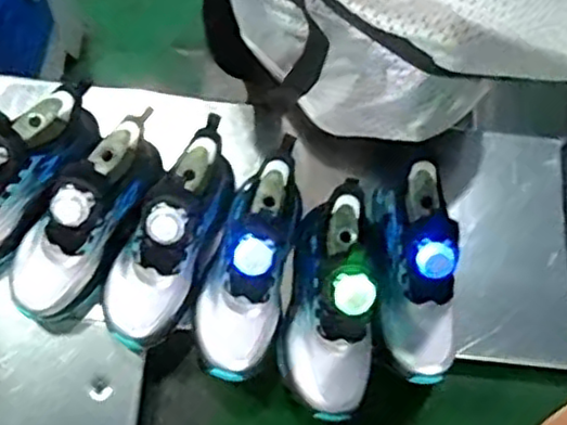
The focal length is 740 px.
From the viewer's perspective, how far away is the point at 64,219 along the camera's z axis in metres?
0.599

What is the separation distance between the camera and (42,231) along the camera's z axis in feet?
2.122

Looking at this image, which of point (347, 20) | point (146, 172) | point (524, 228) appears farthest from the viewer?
point (524, 228)

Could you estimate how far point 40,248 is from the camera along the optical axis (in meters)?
0.650

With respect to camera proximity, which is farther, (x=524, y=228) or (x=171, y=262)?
(x=524, y=228)

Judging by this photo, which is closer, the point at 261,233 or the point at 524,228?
the point at 261,233

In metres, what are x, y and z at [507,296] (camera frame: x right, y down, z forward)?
(0.217, 0.081, 0.720)

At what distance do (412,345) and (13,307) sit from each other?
36.1 cm

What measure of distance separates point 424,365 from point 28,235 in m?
0.368

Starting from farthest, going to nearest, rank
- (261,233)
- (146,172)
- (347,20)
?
(146,172)
(261,233)
(347,20)

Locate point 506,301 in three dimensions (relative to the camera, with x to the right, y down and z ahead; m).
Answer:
(0.215, 0.086, 0.718)

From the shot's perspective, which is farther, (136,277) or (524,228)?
(524,228)

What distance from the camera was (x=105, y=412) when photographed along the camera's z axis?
656mm

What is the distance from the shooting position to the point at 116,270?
25.55 inches

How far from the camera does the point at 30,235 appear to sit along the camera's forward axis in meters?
0.657

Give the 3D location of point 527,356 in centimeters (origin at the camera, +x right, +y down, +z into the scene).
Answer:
(22.8, 13.4, 69.7)

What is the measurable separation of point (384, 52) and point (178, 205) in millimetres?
205

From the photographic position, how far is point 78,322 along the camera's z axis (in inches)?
26.48

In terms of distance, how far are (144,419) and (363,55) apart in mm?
378

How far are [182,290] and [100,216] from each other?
95mm

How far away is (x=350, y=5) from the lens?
0.510 metres

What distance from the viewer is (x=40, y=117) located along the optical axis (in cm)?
64.2

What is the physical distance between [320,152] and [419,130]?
0.153m
